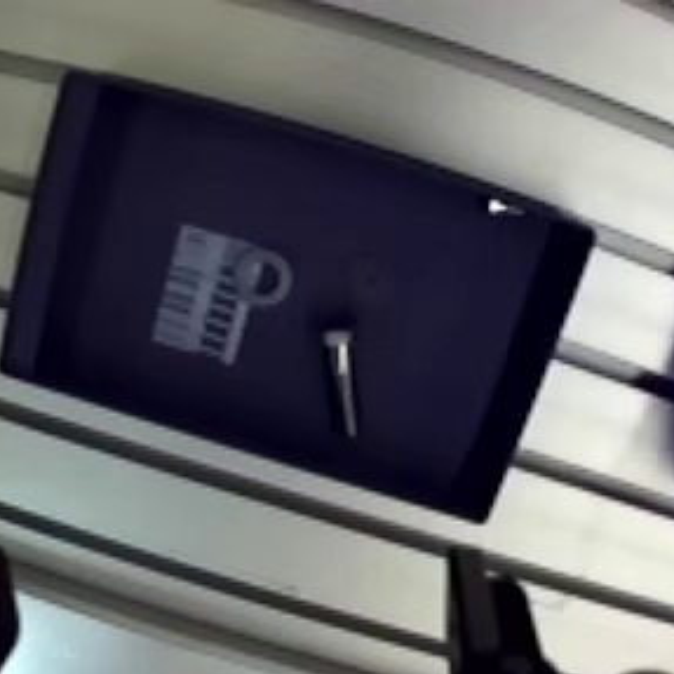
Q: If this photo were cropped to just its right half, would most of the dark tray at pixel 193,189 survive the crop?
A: No
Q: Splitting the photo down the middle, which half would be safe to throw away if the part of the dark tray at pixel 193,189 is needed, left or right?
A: Right
